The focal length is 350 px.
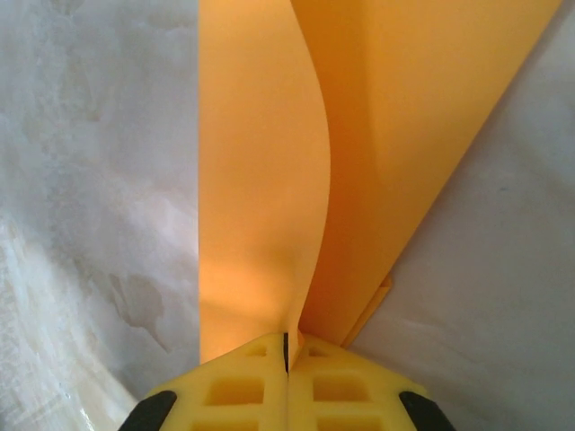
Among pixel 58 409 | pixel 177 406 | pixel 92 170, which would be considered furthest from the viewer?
pixel 58 409

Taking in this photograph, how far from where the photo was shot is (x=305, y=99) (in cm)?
8.0

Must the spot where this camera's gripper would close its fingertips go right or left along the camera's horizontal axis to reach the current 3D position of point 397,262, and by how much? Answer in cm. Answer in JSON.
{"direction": "right", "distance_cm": 2.3}

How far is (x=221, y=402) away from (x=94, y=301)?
127 millimetres

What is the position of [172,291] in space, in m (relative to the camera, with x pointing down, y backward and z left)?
(0.026, -0.128, 0.042)

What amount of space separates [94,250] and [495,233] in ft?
0.52

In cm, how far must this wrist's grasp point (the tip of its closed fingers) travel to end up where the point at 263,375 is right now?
2.5

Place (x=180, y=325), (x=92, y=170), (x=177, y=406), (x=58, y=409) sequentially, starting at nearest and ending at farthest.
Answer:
(x=177, y=406) → (x=180, y=325) → (x=92, y=170) → (x=58, y=409)

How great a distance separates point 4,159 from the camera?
0.21 m

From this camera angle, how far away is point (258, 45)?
0.09m

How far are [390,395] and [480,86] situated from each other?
5.6cm

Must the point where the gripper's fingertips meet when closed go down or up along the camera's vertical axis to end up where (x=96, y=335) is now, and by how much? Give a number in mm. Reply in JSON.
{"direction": "down", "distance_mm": 23}

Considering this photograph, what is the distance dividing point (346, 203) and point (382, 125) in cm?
1.8

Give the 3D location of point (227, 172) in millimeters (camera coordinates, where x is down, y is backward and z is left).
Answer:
(-13, -99, 17)

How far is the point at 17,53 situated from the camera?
0.581ft

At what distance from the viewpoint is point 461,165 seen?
64 millimetres

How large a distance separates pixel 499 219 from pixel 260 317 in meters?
0.07

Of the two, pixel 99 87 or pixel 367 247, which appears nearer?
pixel 367 247

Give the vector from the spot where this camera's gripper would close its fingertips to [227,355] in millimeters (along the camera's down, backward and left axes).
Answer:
(-5, 15, 14)

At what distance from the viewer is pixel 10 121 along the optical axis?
19.9 cm

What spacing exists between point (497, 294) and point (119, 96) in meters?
0.13

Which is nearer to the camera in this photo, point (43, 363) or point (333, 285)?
point (333, 285)

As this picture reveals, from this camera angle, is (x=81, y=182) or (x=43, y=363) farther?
(x=43, y=363)

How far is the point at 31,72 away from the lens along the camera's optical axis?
0.17m

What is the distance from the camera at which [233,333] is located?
0.11 meters

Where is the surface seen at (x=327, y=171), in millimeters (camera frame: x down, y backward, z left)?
(-11, -80, -9)

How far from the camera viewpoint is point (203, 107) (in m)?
0.10
